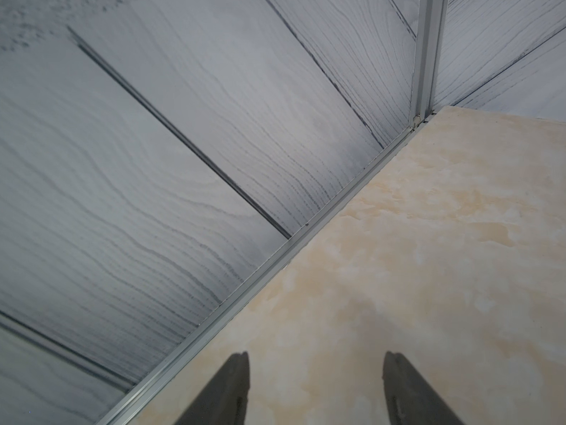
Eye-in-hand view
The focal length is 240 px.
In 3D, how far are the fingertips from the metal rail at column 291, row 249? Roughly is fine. ~8 in.
